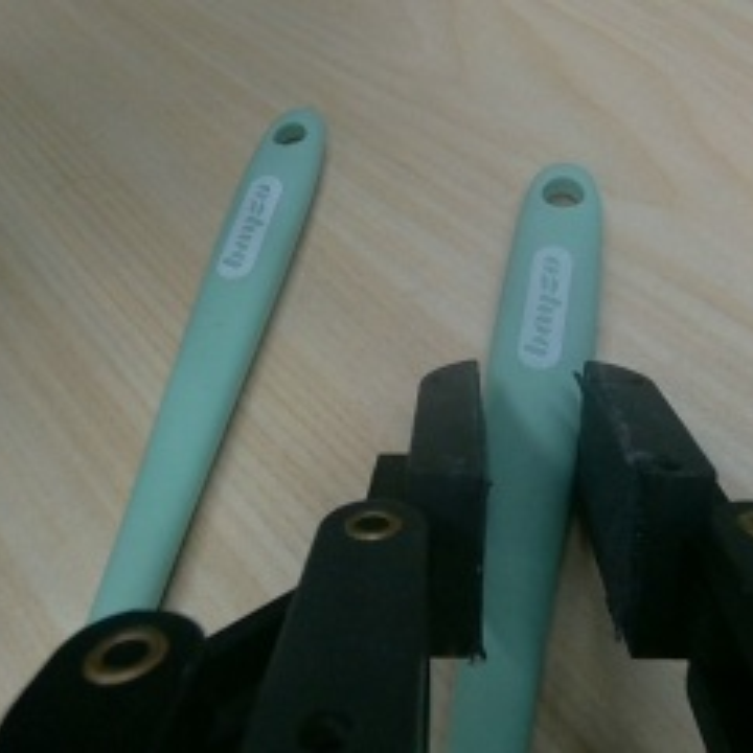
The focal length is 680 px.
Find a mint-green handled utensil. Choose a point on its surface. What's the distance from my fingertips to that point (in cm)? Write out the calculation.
Where the fingertips would meet: at (526, 415), depth ≈ 11.2 cm
Mint-green handled utensil: at (277, 189), depth ≈ 13.3 cm
Ahead = object depth - fingertip depth = 13.3 - 11.2 = 2.1 cm
Right of the fingertips ≈ -4.7 cm
Down from the fingertips ≈ -4.3 cm
Distance = sqrt(ahead^2 + right^2 + down^2) = sqrt(2.1^2 + (-4.7)^2 + (-4.3)^2) = 6.7 cm
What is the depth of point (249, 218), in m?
0.13
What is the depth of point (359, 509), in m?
0.07
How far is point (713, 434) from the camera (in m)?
0.11
